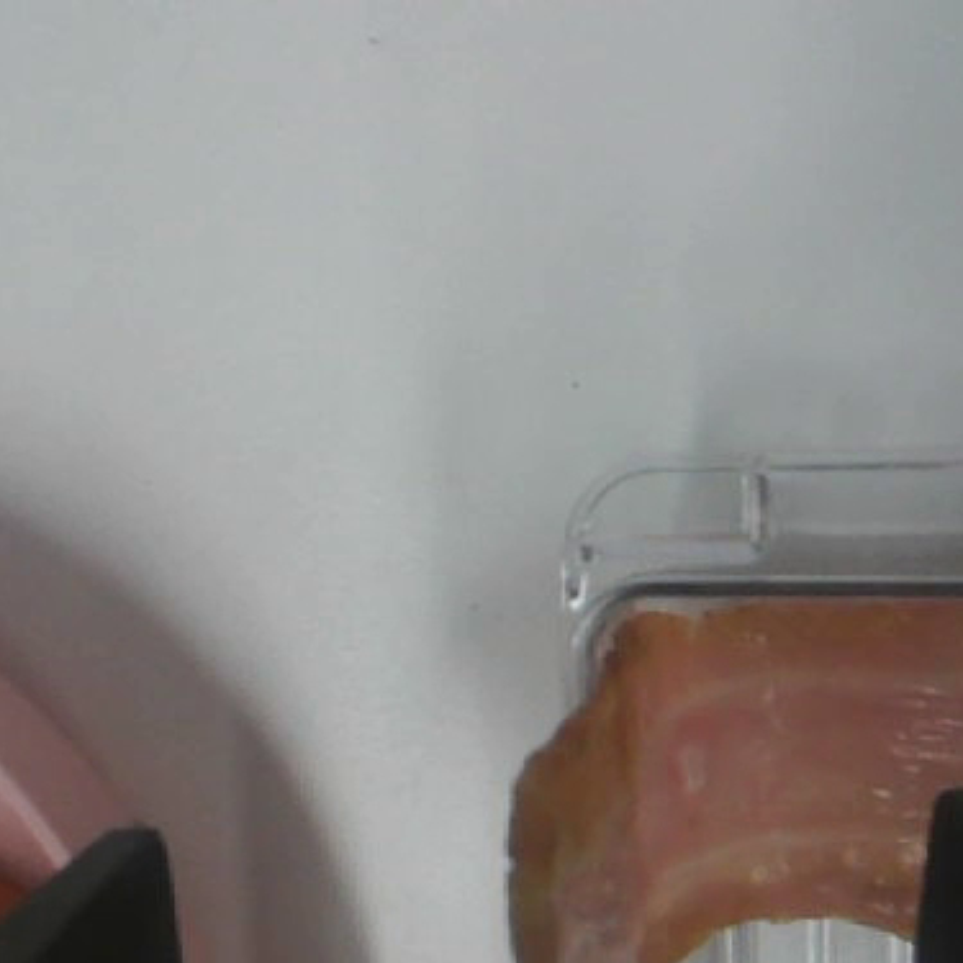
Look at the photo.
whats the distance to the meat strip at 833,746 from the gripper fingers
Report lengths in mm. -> That's about 67 mm.
